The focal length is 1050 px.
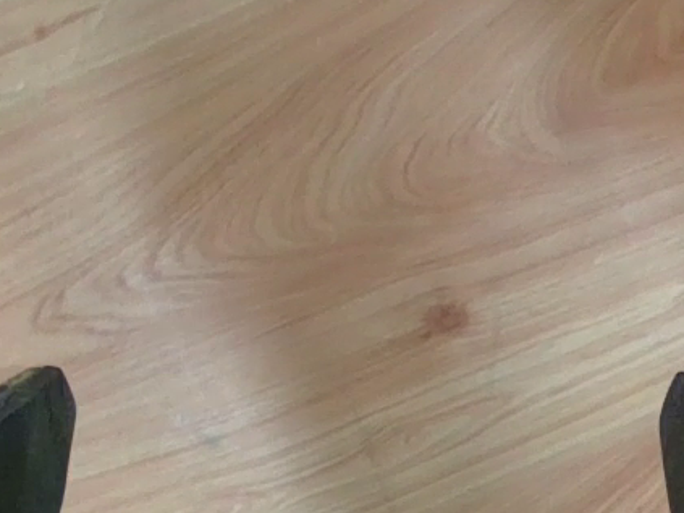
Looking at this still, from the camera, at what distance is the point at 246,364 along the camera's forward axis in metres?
0.352

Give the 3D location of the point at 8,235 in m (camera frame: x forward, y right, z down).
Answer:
(0.339, -0.106, -0.007)

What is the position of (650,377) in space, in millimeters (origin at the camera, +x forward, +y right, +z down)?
(365, 109, 43)

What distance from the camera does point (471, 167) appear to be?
1.138 ft

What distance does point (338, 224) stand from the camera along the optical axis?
0.347m

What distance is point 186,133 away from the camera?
338mm

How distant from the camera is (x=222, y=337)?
350 mm

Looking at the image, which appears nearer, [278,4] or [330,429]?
[278,4]

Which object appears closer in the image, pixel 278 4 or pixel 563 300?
pixel 278 4

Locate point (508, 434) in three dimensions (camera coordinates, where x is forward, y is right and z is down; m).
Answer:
(0.364, 0.058, 0.062)

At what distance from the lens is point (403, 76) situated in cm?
34.0

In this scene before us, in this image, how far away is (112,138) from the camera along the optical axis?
0.336 m

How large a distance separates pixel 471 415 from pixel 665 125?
118mm

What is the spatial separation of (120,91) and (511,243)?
137mm

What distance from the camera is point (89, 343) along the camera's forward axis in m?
0.347

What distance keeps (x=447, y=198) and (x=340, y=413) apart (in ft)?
0.267

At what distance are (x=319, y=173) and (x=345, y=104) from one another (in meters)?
0.024

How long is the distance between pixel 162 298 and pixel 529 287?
123 mm

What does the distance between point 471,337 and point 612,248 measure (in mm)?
57

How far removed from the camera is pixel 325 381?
35.5cm
